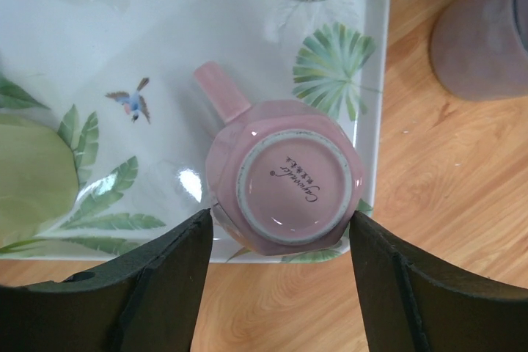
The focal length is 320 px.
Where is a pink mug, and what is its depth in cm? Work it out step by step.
Position in the image: (284, 168)
Endpoints: (206, 163), (351, 145)
Size in the image = √((351 − 206)² + (163 − 145)²) = 146 px
Real size ≈ 6.2 cm
Distance = focal length × real size ÷ size in the image = 320 × 6.2 ÷ 146 = 13.6 cm
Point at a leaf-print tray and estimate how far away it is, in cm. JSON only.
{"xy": [92, 61], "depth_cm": 21.6}
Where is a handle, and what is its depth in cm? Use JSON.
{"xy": [230, 103], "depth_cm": 15.9}
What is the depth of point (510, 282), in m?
0.278
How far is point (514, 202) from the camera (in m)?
0.272
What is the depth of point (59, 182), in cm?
20.2
